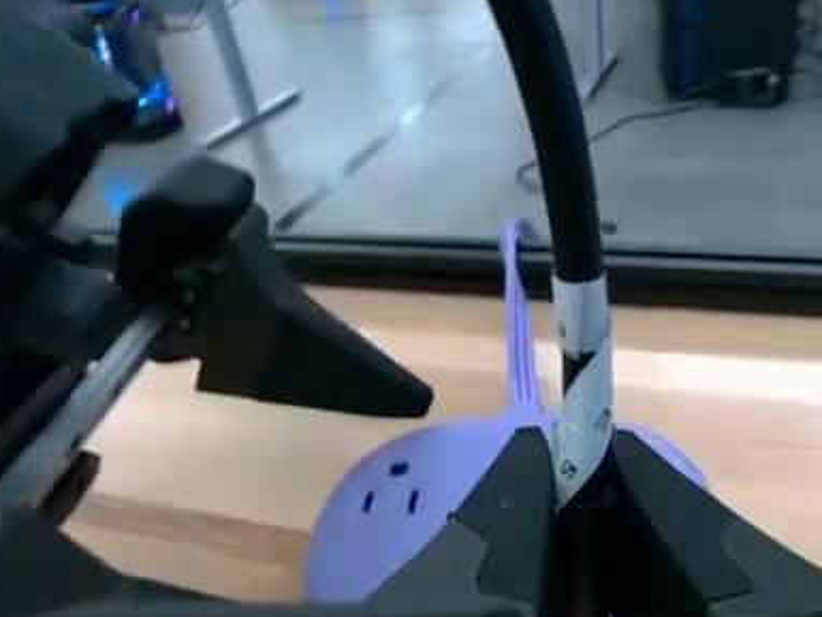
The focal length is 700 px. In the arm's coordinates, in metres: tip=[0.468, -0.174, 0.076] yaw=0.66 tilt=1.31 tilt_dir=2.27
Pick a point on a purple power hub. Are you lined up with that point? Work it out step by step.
Purple power hub: at (393, 502)
Where the gripper would land, going straight down: (577, 459)
Gap right in the picture ≈ -0.051 m
Gap up in the picture ≈ 0.047 m (measured parallel to the ground, though from here the point appears below the landing spot)
Picture right, in the arm's axes = (cos(yaw), sin(yaw)) = (cos(0.66), sin(0.66)) = (0.790, 0.613)
Picture up, in the arm's axes = (-sin(yaw), cos(yaw)) = (-0.613, 0.790)
Move = gap right × picture right + gap up × picture up = -0.051 × (0.790, 0.613) + 0.047 × (-0.613, 0.790) = (-0.069, 0.006) m
Target = tip + move = (0.468, -0.174) + (-0.069, 0.006) = (0.399, -0.168) m
Distance to move = √((-0.069)² + 0.006²) = 0.069 m
Lined up (within 0.02 m)? 0.069 ≥ 0.02, so no
